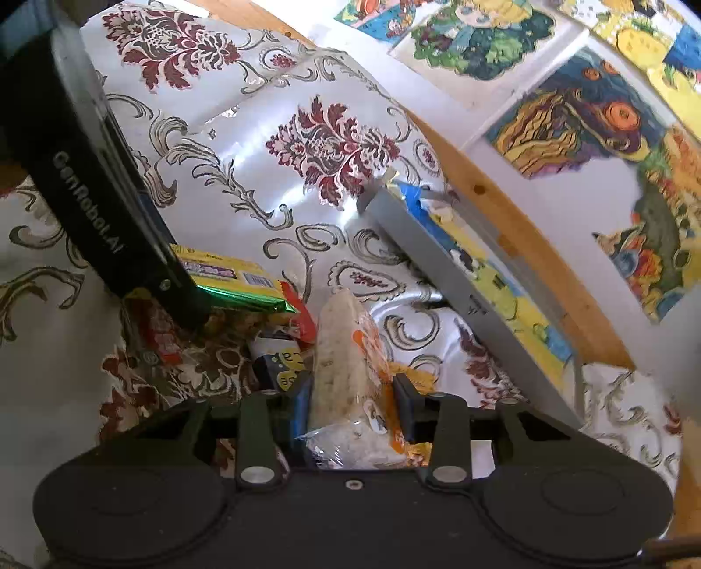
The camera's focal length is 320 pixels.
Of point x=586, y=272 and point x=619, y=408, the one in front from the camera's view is point x=619, y=408.
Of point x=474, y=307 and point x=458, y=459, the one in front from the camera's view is point x=458, y=459.
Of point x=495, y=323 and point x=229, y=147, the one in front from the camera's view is point x=229, y=147.
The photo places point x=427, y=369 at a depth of 26.5 cm.
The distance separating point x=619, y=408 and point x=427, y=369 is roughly 32.5 cm.
